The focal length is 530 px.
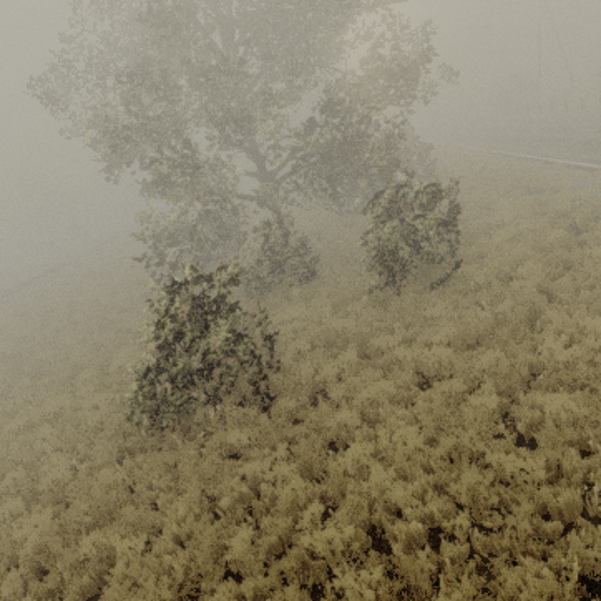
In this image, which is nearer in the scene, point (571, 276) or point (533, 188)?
point (571, 276)

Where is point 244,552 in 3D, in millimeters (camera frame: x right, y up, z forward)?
(-734, -3227, 6939)

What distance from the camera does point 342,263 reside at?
62.9 feet

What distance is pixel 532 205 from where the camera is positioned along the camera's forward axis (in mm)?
18298

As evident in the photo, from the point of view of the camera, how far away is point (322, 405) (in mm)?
9236

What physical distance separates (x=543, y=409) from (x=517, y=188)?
16.6 metres

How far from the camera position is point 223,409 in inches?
401

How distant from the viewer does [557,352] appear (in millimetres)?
9161

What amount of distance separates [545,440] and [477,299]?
5913 millimetres

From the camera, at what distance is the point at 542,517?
21.6ft

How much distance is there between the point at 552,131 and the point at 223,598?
107ft

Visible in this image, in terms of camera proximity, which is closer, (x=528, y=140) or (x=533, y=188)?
(x=533, y=188)

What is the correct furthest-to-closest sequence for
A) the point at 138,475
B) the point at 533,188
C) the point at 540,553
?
1. the point at 533,188
2. the point at 138,475
3. the point at 540,553

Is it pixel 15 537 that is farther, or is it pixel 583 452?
pixel 15 537

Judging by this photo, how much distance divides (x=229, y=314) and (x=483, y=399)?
536 centimetres

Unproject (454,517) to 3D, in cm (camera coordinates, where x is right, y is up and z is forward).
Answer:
(190, -269, 684)

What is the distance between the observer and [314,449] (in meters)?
8.54

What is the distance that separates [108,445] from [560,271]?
10.9 m

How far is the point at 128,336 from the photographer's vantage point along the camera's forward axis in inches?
761

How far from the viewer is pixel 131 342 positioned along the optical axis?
18.0 metres

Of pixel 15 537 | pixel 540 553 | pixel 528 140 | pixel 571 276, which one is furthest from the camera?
pixel 528 140
